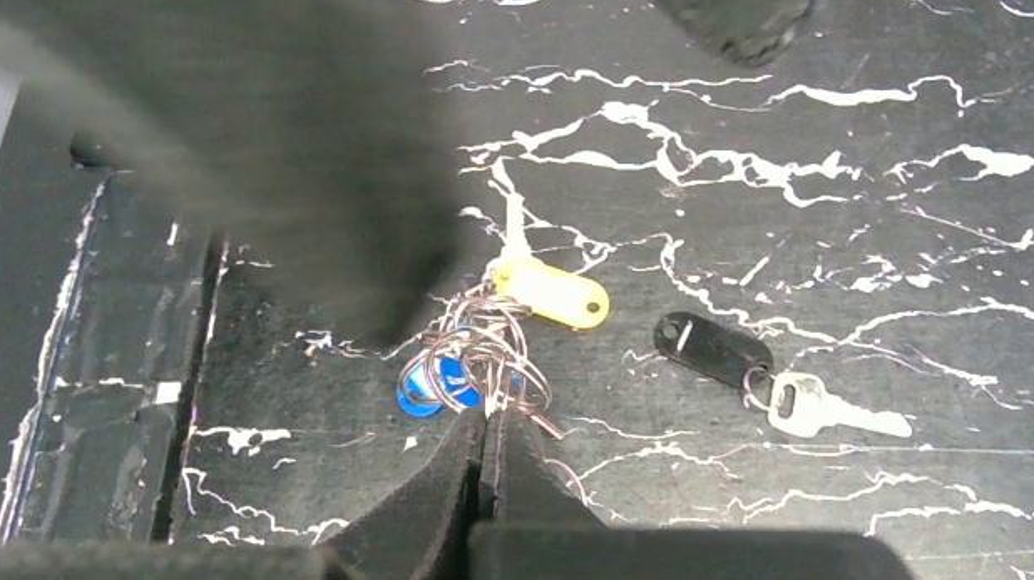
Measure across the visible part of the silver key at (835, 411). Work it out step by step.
True size ~ 5.3 cm
Opposite edges: (771, 399), (909, 425)
Size in the image = sqrt((909 - 771)**2 + (425 - 399)**2) = 140 px
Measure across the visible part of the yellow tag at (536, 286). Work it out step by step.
True size ~ 5.2 cm
Opposite edges: (493, 271), (606, 312)
Size in the image = sqrt((606 - 493)**2 + (312 - 271)**2) = 120 px
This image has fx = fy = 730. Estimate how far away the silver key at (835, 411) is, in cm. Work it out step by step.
Distance from the camera = focal length * true size / size in the image = 730 * 5.3 / 140 = 27.6 cm
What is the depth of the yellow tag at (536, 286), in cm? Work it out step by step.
Distance from the camera = focal length * true size / size in the image = 730 * 5.2 / 120 = 31.6 cm
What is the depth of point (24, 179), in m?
0.362
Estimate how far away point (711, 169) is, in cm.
32.2
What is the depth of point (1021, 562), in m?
0.257
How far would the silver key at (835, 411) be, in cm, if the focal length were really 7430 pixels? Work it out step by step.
Distance from the camera = focal length * true size / size in the image = 7430 * 5.3 / 140 = 281.3 cm
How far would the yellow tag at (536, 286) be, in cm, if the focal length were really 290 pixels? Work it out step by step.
Distance from the camera = focal length * true size / size in the image = 290 * 5.2 / 120 = 12.6 cm
